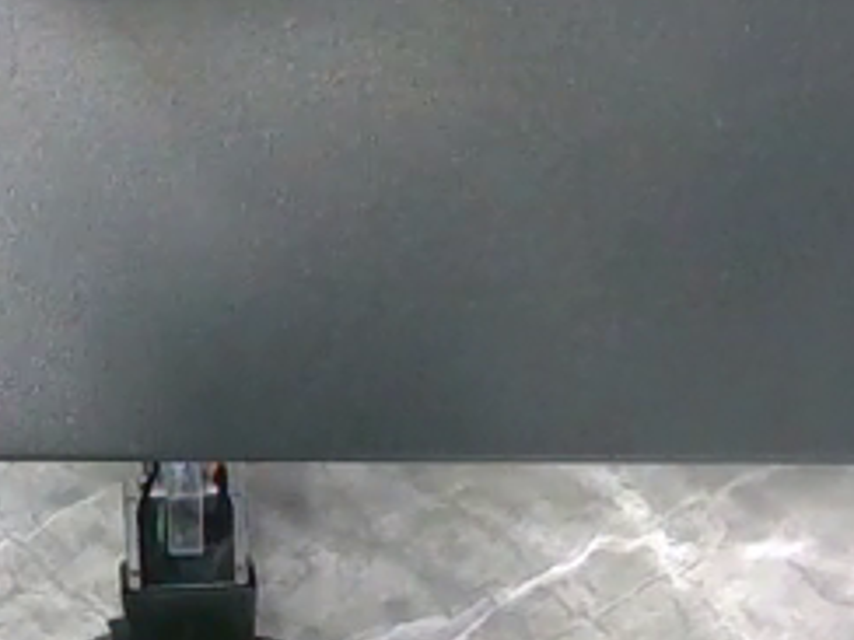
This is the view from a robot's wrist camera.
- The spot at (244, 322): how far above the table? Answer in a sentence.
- Its height is 2.7 centimetres.
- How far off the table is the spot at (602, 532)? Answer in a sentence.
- Its height is 0.0 centimetres.
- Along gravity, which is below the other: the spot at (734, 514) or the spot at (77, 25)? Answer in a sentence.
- The spot at (734, 514) is lower.
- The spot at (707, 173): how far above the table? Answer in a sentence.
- It's 2.7 centimetres up.
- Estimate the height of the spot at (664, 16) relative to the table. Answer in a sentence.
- Its height is 2.7 centimetres.
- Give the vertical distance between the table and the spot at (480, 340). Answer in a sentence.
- Its height is 2.6 centimetres.
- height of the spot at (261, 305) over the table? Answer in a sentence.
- Its height is 2.7 centimetres.
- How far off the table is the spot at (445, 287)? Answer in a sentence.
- Its height is 2.7 centimetres.
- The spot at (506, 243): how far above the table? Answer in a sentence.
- It's 2.7 centimetres up.
